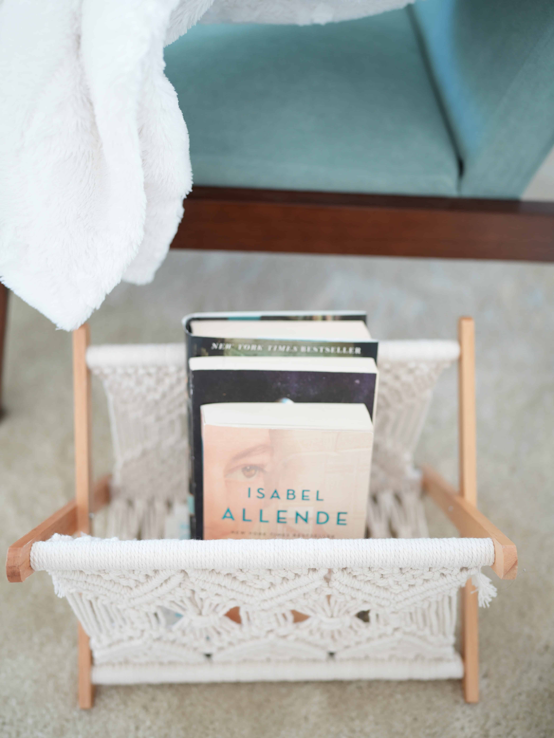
- What would the white rope wrapped dowel near (259,553) measure tip to tip?
- close to 335 millimeters
- depth from camera for the wooden dowel rod near (467,491)
- 714 millimeters from the camera.
- The white rope wrapped dowel near (259,553) is how far from the camera?
- The depth is 581 millimeters.
